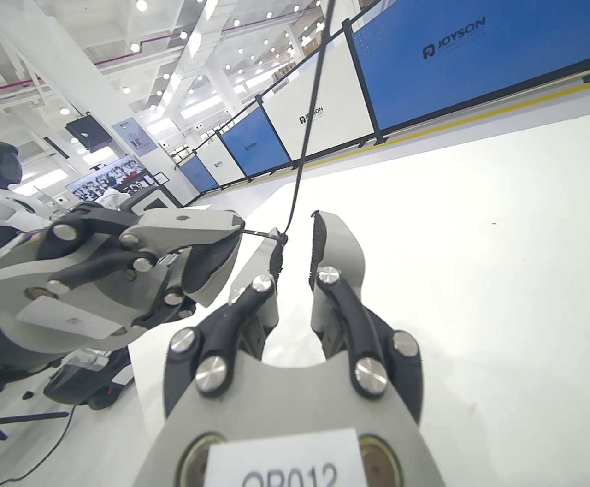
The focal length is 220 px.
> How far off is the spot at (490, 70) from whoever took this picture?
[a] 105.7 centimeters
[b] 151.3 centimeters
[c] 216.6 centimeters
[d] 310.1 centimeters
[b] 151.3 centimeters
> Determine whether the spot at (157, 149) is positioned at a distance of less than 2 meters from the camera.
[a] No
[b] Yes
[a] No
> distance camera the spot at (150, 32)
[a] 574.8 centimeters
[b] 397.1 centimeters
[b] 397.1 centimeters
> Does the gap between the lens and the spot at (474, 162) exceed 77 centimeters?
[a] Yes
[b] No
[b] No
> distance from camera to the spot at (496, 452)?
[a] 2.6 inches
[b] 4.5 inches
[b] 4.5 inches
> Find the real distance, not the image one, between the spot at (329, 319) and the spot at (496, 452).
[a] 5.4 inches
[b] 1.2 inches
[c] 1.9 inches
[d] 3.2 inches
[a] 5.4 inches
